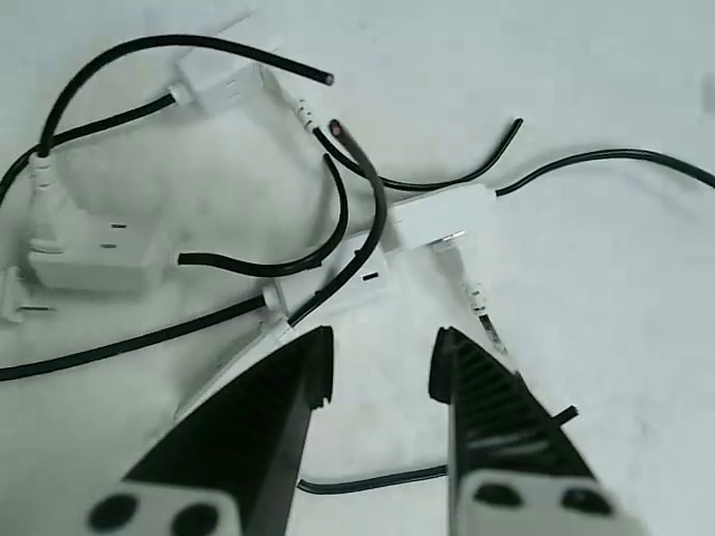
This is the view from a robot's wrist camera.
Q: What depth would a depth sensor at the camera report for pixel 103,319? (in m)
A: 0.223 m or so.
Q: How far off is pixel 103,319 from pixel 516,173? (in m)
A: Somewhere around 0.206 m.
Q: What's the depth to pixel 601,170? (in m)
A: I'd estimate 0.258 m.
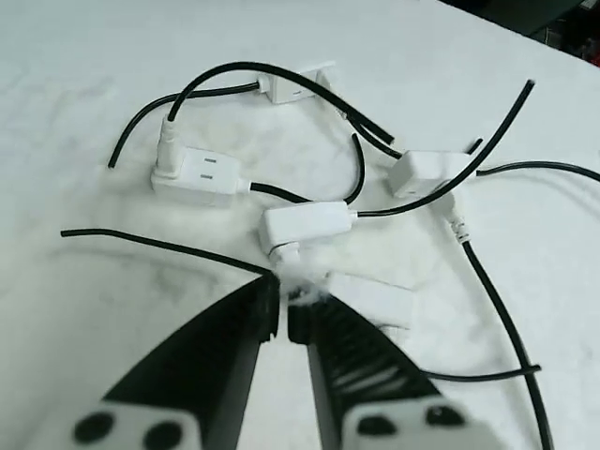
Q: What depth would a depth sensor at the camera report for pixel 556,326? (in m)
A: 0.250 m or so.
Q: How far off is pixel 203,48 from pixel 268,92? (in m)
A: Somewhere around 0.071 m.
Q: What's the depth to pixel 203,48? (in m)
A: I'd estimate 0.327 m.
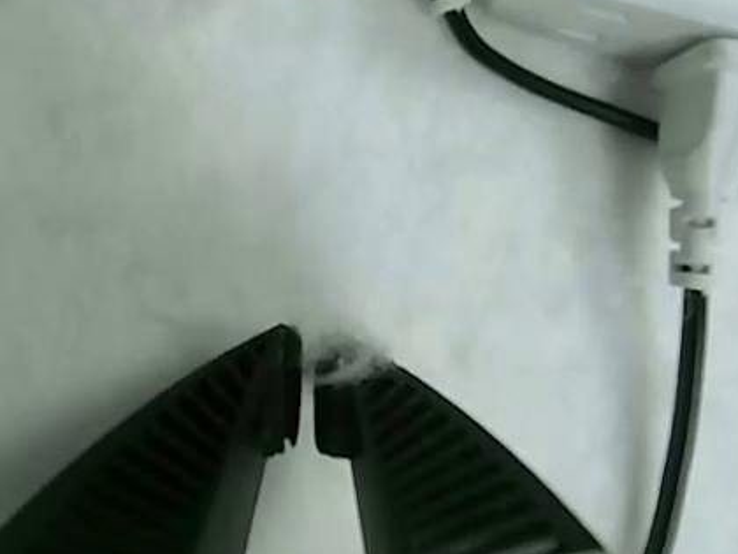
Q: What depth would a depth sensor at the camera report for pixel 144,36? (in m)
A: 0.141 m or so.
Q: How far off is pixel 426,13 from pixel 506,74? (in m)
A: Somewhere around 0.019 m.
Q: What's the depth to pixel 211,80? (in m)
A: I'd estimate 0.141 m.
